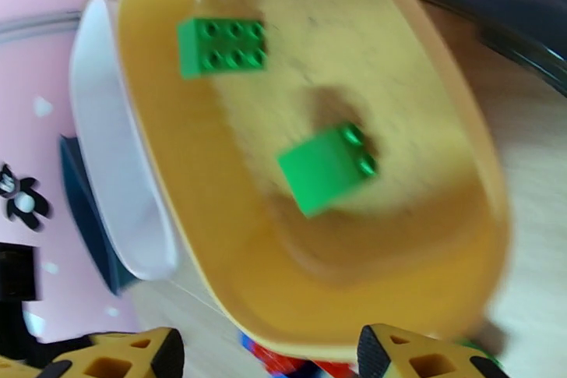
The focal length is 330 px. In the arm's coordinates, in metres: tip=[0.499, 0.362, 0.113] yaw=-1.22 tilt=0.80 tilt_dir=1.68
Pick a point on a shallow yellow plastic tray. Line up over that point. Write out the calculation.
Shallow yellow plastic tray: at (201, 241)
Spot straight below the gripper: (405, 236)
Offset right in the picture ~ -0.096 m
Offset up in the picture ~ -0.014 m
Picture right, in the arm's axes = (cos(yaw), sin(yaw)) = (cos(-1.22), sin(-1.22)) = (0.344, -0.939)
Picture up, in the arm's axes = (-sin(yaw), cos(yaw)) = (0.939, 0.344)
Move = offset right * picture right + offset up * picture up = -0.096 * (0.344, -0.939) + (-0.014) * (0.939, 0.344) = (-0.046, 0.085) m
New position = tip + move = (0.499, 0.362) + (-0.046, 0.085) = (0.453, 0.447) m
Length of the move = sqrt((-0.046)**2 + 0.085**2) = 0.097 m
Lined up already (within 0.02 m)? 0.097 >= 0.02, so no
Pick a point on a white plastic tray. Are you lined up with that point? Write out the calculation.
White plastic tray: at (111, 155)
Spot straight below the gripper: (405, 236)
Offset right in the picture ~ -0.301 m
Offset up in the picture ~ 0.004 m
Picture right, in the arm's axes = (cos(yaw), sin(yaw)) = (cos(-1.22), sin(-1.22)) = (0.344, -0.939)
Picture up, in the arm's axes = (-sin(yaw), cos(yaw)) = (0.939, 0.344)
Move = offset right * picture right + offset up * picture up = -0.301 * (0.344, -0.939) + 0.004 * (0.939, 0.344) = (-0.100, 0.284) m
New position = tip + move = (0.499, 0.362) + (-0.100, 0.284) = (0.399, 0.646) m
Length of the move = sqrt((-0.100)**2 + 0.284**2) = 0.301 m
Lined up (within 0.02 m)? 0.301 >= 0.02, so no
